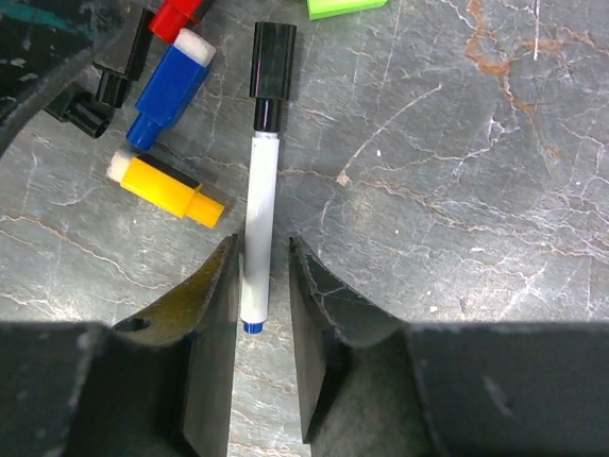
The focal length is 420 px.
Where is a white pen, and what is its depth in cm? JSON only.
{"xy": [274, 37], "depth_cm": 12.5}
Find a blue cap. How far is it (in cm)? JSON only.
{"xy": [251, 328], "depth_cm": 15.4}
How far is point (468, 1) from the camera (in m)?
0.129
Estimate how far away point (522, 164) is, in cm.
14.0
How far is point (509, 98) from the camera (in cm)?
13.5
